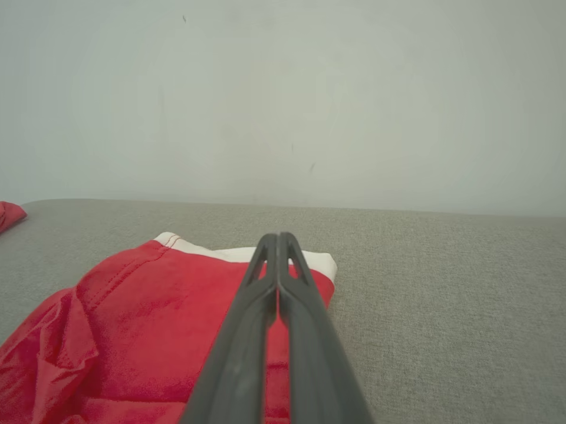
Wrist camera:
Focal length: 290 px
I want to know how far pixel column 44, row 239 is from the camera. (Unit: cm) Maybe 35.8cm.
Estimate the distance from the camera to pixel column 201, row 38. (Unit: cm) 43.3cm.
Tell me if pixel column 418, row 206 is farther away than pixel column 53, row 224. Yes.
